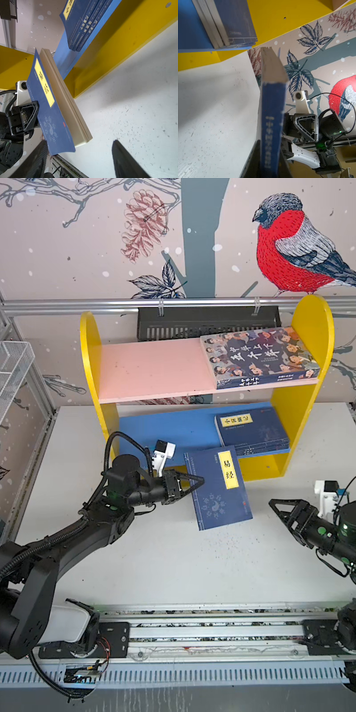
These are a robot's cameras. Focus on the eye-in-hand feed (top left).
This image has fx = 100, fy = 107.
Before grasping the book at <49, 108>, should you move the gripper right? Return a boolean.
False
How far does the hand have to reach forward to get level with the book at <49, 108>, in cm?
10.2 centimeters.
